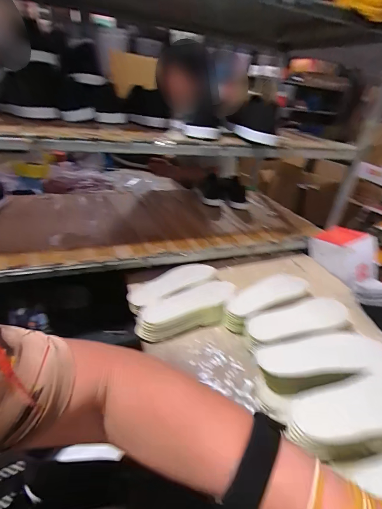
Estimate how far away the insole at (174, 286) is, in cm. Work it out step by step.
Endpoints: (128, 306), (213, 267)
True size ≈ 23.9 cm
Apparent size = sqrt((213 - 128)^2 + (306 - 267)^2) = 94 px
Focal length ≈ 290 px
Depth = focal length * true size / apparent size = 290 * 23.9 / 94 = 73.7 cm
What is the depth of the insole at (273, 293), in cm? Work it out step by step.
Endpoints: (226, 309), (305, 280)
True size ≈ 20.3 cm
Apparent size = sqrt((305 - 226)^2 + (309 - 280)^2) = 84 px
Depth = focal length * true size / apparent size = 290 * 20.3 / 84 = 70.1 cm
